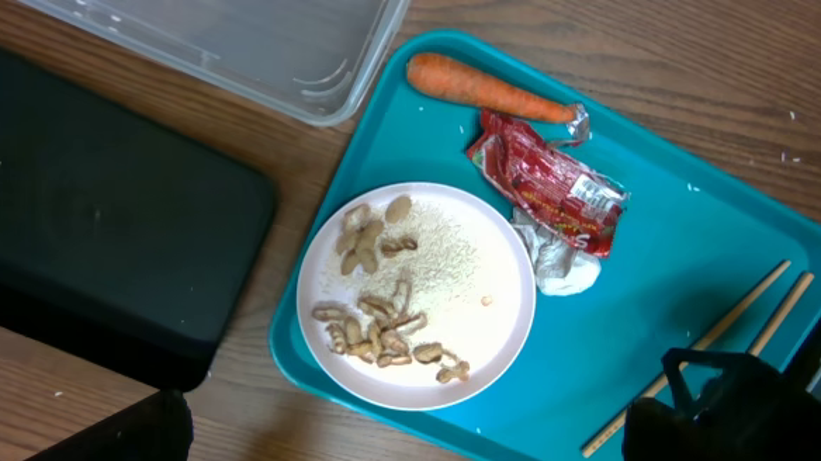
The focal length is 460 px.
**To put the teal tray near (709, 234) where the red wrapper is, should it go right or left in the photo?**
left

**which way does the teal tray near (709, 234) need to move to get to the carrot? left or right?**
left

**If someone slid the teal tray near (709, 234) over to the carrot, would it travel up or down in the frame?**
up

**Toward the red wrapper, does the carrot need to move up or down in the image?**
down

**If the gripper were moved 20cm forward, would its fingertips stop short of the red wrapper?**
yes

